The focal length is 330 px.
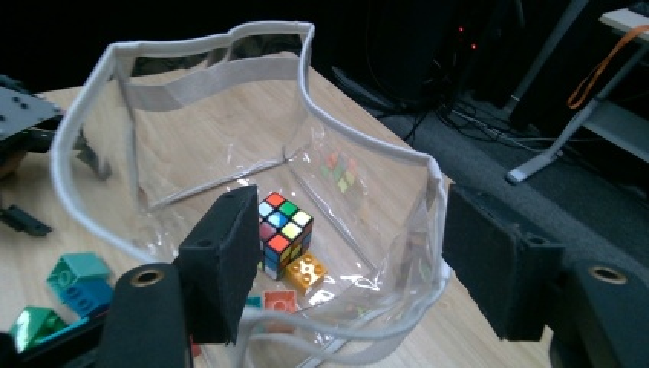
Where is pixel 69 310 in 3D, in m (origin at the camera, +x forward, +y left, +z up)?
(0.295, 0.227, -0.113)

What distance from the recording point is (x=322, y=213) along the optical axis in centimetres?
42.5

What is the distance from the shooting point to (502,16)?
136.0 centimetres

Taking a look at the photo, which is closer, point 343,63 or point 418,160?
point 418,160

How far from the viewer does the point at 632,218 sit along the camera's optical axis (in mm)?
1598

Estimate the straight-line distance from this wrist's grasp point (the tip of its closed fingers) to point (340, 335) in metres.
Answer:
0.06

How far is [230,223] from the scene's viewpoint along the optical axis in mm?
78

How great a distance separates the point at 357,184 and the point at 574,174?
1.83 metres

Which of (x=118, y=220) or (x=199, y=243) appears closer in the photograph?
(x=199, y=243)

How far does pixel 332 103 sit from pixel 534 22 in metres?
1.84

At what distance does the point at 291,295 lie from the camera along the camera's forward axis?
32.2cm

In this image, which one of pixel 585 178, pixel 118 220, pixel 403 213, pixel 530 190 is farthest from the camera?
pixel 585 178

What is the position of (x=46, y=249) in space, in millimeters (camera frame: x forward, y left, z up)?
(330, 277, -65)

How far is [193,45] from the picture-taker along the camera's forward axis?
9.71 inches

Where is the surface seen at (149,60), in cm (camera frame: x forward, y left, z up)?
(23.4, 12.4, 8.7)

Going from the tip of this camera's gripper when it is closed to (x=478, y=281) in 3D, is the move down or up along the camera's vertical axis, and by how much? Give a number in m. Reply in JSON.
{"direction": "down", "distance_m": 0.018}

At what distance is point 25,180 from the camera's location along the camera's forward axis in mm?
380

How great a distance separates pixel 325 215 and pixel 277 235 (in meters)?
0.11

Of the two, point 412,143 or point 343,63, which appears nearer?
point 412,143

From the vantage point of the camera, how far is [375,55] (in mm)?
1717

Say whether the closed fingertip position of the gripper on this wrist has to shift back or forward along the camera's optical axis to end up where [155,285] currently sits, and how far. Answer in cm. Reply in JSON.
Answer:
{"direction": "back", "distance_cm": 5.0}

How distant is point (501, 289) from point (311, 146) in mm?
444

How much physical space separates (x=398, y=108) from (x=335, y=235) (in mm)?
1574

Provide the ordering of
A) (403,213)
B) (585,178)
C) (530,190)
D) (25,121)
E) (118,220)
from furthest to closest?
(585,178), (530,190), (403,213), (118,220), (25,121)

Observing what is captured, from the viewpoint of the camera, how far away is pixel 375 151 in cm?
21.6

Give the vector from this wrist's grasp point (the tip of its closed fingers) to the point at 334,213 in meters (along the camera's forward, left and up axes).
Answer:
(0.315, -0.004, -0.032)

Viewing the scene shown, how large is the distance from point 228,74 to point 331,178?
0.21 meters
